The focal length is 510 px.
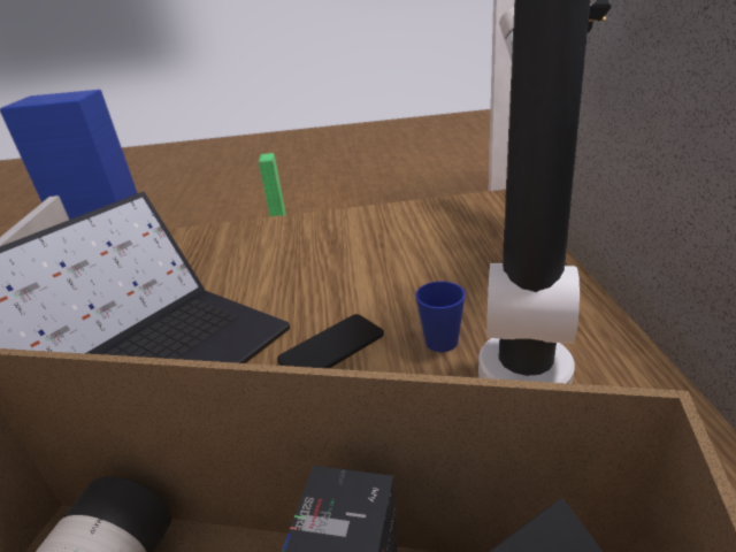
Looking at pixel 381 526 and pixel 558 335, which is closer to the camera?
pixel 381 526

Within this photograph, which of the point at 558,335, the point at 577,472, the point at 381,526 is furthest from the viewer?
the point at 558,335

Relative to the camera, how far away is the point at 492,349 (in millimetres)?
674

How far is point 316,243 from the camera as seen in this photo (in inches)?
42.63

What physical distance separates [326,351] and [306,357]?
0.030 metres

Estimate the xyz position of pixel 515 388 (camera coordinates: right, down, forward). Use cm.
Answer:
(10.6, 8.1, 35.7)

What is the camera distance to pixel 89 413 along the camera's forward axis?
47.7 centimetres

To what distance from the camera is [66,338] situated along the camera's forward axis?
2.548 feet

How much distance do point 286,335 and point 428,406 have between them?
461mm

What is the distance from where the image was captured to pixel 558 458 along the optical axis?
38.4cm

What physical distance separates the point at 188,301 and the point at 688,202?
2.727 ft

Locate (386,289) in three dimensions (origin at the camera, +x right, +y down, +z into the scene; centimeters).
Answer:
(3.5, 2.4, 89.9)

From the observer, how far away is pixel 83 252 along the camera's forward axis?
815 millimetres

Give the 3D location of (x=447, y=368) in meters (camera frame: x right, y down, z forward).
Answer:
(0.113, 0.130, 0.704)

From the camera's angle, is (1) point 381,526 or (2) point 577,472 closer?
(1) point 381,526

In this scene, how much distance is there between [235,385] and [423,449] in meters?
0.162

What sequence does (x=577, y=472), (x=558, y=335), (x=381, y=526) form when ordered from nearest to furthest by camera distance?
(x=381, y=526) < (x=577, y=472) < (x=558, y=335)

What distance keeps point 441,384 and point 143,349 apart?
0.585 m

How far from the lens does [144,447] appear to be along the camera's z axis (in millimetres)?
488

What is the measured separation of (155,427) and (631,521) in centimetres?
41.8

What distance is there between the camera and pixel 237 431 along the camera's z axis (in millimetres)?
447

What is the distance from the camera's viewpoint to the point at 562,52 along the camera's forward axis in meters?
0.472
